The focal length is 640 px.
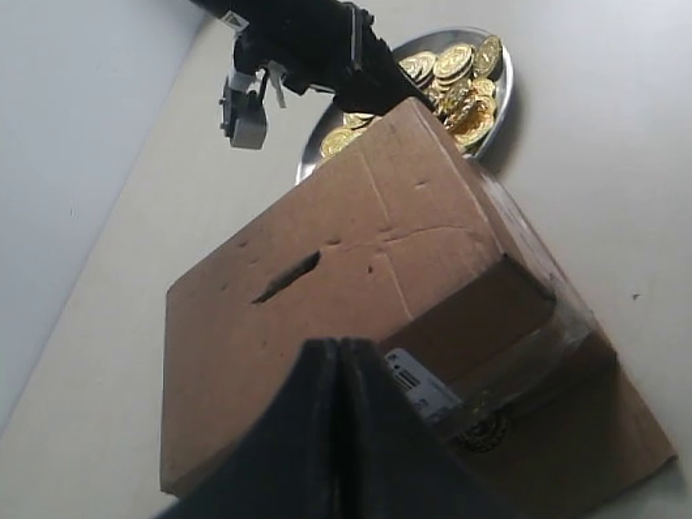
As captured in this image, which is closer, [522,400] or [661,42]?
[522,400]

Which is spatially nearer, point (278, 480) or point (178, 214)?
point (278, 480)

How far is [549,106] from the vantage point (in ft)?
1.351

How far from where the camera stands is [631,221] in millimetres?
333

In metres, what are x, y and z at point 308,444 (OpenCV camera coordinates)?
(-0.005, 0.023, 0.082)

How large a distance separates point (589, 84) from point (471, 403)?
0.756 feet

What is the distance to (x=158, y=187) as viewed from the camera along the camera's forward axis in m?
0.738

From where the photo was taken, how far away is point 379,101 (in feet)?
1.392

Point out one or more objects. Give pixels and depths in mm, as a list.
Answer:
- white label (419,382): 267 mm
- box (354,231): 300 mm

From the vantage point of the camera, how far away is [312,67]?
39.7 centimetres

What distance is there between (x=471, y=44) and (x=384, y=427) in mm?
442

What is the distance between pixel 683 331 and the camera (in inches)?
11.43

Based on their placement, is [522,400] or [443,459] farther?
[522,400]

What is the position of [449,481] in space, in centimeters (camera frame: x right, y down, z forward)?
(1.2, 2.5, 7.5)

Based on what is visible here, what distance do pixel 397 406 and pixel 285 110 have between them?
1.895 ft

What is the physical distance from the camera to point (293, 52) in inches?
15.23

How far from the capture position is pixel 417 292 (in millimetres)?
256

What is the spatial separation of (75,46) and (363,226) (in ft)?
2.102
